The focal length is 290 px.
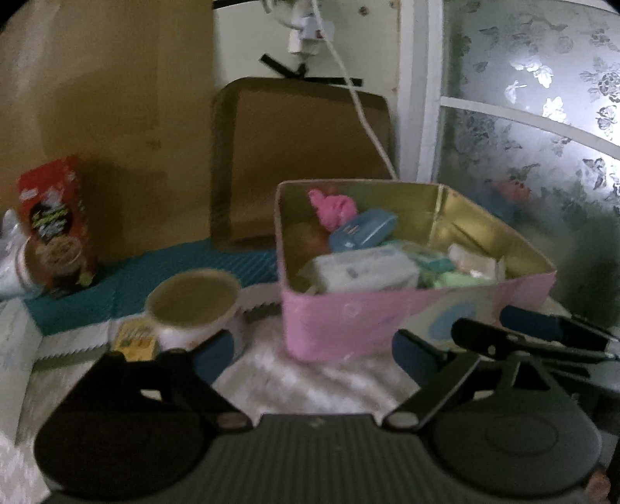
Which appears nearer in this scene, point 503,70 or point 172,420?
point 172,420

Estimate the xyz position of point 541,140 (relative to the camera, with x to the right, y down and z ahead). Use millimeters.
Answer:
(375, -205, 338)

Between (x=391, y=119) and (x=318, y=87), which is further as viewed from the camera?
(x=391, y=119)

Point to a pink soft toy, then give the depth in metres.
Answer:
(333, 207), 0.406 metres

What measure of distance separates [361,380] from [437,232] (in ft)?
1.063

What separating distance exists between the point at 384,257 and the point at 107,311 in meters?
0.308

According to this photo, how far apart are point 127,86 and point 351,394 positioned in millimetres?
471

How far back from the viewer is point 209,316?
0.646ft

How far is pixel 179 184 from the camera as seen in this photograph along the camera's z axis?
16.19 inches

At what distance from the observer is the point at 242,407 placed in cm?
18.2

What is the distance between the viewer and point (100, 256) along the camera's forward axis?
375mm

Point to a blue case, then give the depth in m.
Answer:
[364,231], 0.368 m

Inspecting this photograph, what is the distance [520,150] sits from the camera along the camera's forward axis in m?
0.380

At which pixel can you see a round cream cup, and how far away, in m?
(193, 304), 0.208 m

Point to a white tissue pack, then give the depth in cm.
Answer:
[360, 271], 25.5 cm

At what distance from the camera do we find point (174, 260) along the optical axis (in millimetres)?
374

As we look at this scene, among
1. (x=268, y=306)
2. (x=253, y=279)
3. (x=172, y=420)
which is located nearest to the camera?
(x=172, y=420)

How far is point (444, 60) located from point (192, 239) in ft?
1.990

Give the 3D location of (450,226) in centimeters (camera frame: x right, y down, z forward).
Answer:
(22.8, -6.2, 45.0)

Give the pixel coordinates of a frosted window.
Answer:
(522, 136)

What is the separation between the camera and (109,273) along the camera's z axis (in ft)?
1.103

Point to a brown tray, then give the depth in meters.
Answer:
(302, 155), 0.465 meters

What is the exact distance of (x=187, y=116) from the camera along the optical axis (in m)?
0.365
